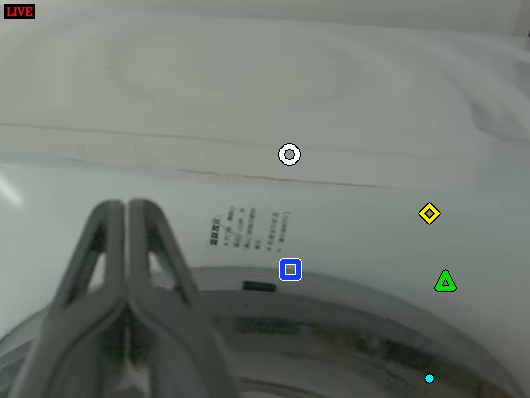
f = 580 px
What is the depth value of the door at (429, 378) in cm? ~37.5cm
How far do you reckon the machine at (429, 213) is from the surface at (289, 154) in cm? ~8.8cm
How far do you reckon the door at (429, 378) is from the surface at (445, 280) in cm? ~6.2cm
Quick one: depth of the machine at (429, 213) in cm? ~37.6cm
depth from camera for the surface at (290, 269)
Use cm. ~38.3cm
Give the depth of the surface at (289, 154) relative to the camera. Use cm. ~38.8cm
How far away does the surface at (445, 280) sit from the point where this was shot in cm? ~40.0cm
